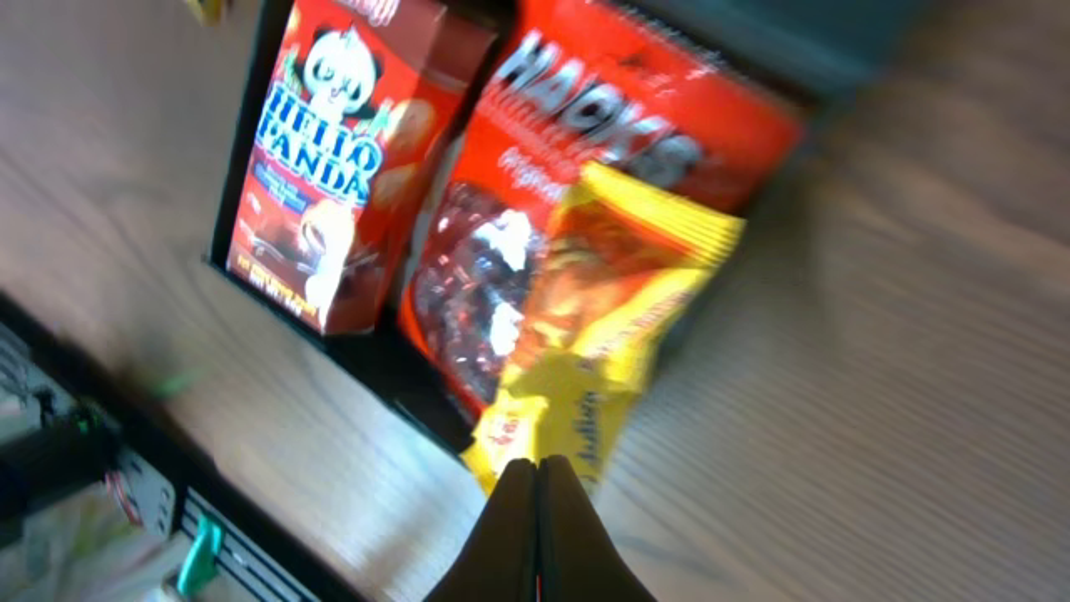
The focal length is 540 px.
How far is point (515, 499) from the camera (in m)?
0.08
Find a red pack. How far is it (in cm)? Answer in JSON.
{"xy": [380, 57], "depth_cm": 18.6}
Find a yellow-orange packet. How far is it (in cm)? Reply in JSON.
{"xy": [641, 243], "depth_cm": 14.4}
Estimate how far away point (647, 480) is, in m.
0.28
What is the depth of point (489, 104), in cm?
19.7
